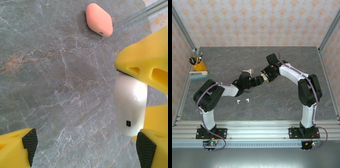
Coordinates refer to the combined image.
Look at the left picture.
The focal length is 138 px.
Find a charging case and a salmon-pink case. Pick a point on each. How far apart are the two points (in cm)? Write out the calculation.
Charging case: pixel (130, 105), depth ~ 8.2 cm
Salmon-pink case: pixel (99, 19), depth ~ 22.0 cm
Difference in the image plane ~ 11.7 cm
Depth difference = 22.0 - 8.2 = 13.8 cm
Straight-line distance = sqrt(difference in the image plane**2 + depth difference**2) = sqrt(11.7**2 + 13.8**2) = 18.1 cm
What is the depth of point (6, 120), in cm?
11.1
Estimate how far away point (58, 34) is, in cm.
17.2
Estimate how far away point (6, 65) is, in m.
0.119
